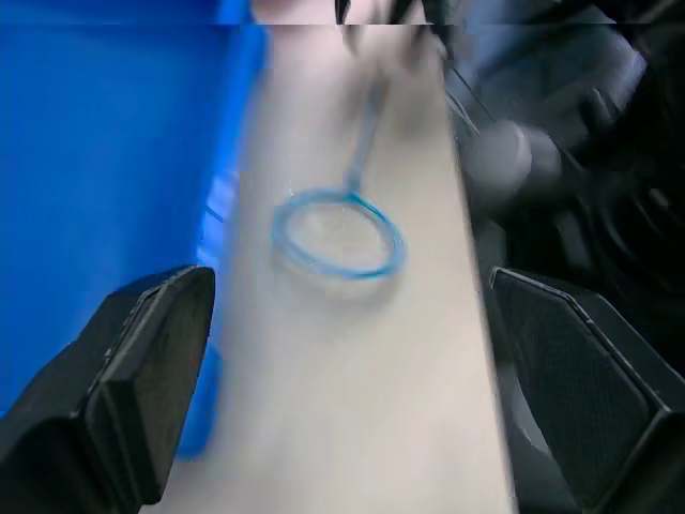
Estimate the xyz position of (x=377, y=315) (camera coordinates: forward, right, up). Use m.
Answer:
(0.234, 0.020, -0.034)

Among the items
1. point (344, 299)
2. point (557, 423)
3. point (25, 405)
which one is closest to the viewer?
point (25, 405)

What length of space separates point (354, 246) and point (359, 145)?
0.265 feet

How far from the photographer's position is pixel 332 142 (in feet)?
0.939

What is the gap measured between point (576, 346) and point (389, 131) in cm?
25.4

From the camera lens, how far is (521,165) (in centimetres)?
43.9

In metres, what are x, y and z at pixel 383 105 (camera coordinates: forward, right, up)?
(0.311, 0.032, 0.110)

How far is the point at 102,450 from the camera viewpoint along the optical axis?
0.183 ft

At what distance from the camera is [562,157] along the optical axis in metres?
0.452

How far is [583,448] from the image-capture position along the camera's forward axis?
6.8cm

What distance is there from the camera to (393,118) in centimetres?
30.7

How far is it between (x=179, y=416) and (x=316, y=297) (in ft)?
0.520

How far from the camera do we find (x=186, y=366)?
81 millimetres

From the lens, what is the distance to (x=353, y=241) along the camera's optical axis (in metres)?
0.251

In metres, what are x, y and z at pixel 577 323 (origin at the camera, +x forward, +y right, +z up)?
(0.069, 0.039, -0.012)

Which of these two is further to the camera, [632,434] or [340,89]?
[340,89]

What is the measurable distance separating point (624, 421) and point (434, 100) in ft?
0.988

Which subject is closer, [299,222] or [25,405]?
[25,405]

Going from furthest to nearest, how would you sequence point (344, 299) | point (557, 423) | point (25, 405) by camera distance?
point (344, 299) → point (557, 423) → point (25, 405)

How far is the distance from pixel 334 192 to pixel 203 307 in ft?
0.598

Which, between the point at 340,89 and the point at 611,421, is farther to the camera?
the point at 340,89

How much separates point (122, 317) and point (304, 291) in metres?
0.168

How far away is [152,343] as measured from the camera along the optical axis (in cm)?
6.3
